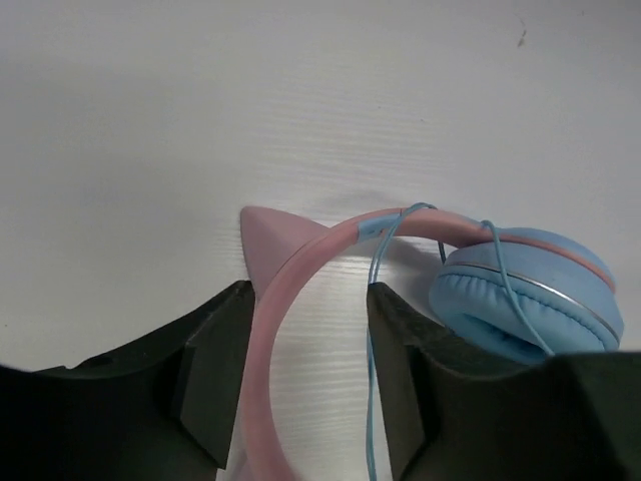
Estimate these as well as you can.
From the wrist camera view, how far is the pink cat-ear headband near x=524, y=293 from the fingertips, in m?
around 0.091 m
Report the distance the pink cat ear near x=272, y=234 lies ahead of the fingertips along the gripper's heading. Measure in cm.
around 5.5 cm
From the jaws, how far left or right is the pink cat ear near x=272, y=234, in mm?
left by 21 mm
